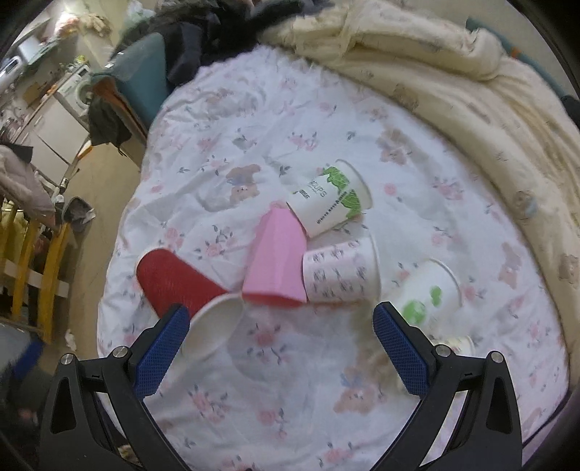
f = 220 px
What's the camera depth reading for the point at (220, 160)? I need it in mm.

333

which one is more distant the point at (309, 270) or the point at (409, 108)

point at (409, 108)

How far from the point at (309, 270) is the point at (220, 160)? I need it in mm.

236

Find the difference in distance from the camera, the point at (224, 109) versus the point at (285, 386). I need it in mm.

195

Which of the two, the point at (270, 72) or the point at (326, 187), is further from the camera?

point at (270, 72)

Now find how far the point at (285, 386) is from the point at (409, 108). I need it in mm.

483

